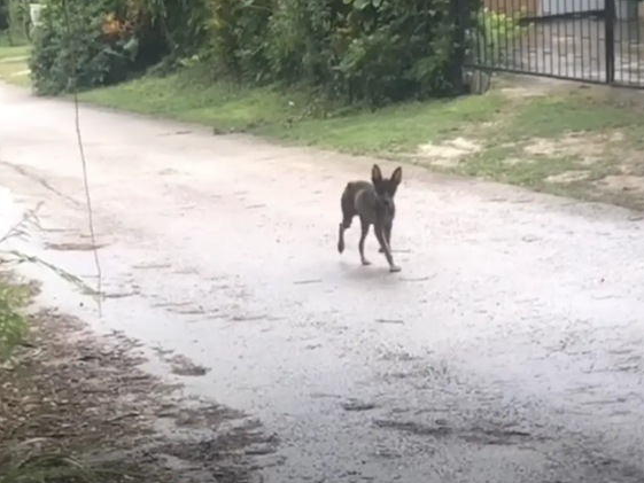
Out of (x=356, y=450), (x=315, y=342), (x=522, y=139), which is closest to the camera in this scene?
(x=356, y=450)

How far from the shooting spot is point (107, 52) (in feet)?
77.7

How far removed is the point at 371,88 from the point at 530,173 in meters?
5.19

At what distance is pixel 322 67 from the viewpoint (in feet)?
61.8

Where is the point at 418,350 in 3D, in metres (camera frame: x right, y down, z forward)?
(0.48, 0.55, 7.71)

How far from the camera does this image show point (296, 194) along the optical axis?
12671 mm

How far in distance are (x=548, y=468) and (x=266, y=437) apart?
1.22 metres

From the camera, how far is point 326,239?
10.8 m

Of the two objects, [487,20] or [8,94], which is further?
[8,94]

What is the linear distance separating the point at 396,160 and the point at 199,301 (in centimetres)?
528

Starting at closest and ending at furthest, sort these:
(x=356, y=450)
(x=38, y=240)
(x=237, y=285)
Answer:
(x=356, y=450)
(x=237, y=285)
(x=38, y=240)

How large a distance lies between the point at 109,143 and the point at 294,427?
1087 cm

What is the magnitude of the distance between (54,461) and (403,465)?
1328 mm

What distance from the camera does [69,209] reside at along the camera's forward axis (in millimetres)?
12697

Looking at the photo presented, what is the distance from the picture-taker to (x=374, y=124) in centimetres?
1616

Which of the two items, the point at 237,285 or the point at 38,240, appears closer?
the point at 237,285

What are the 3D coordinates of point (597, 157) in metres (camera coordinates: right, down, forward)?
(2.34, -0.71, 13.11)

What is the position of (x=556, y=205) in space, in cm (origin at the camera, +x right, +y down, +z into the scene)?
(173, -26, 1141)

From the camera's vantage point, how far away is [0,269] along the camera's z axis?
397 inches

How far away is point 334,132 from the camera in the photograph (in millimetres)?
16034

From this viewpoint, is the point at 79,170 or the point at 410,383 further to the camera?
the point at 79,170

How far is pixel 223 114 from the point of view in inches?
740

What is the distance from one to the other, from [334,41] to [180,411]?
12.0 meters
